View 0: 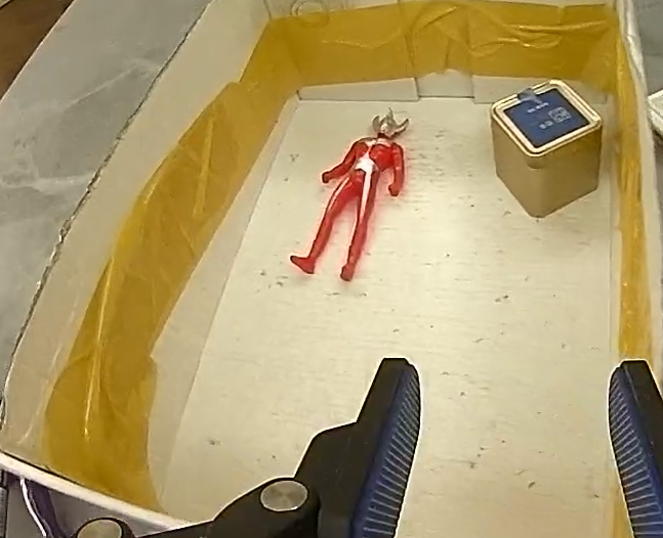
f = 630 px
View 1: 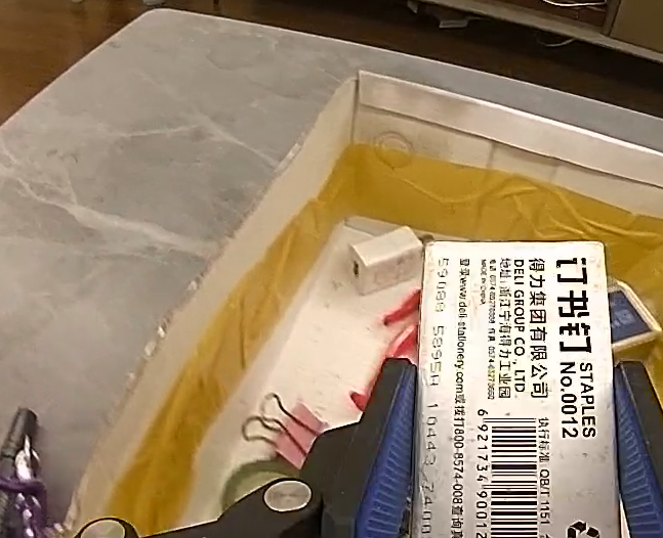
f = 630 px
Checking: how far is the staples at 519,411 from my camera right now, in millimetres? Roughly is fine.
106mm

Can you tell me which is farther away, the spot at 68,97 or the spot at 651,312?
the spot at 68,97

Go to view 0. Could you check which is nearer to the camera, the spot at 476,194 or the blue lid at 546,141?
the blue lid at 546,141

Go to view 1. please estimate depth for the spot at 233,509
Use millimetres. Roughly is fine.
81mm

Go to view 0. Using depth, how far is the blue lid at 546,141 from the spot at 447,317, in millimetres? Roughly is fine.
104mm

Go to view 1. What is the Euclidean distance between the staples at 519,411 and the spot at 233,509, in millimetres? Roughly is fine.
54mm

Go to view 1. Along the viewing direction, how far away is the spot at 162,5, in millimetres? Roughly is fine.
1766mm

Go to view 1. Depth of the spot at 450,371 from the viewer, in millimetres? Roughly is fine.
113mm

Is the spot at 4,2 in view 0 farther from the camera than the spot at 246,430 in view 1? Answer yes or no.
yes

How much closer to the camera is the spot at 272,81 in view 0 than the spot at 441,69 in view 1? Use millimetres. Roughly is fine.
236mm

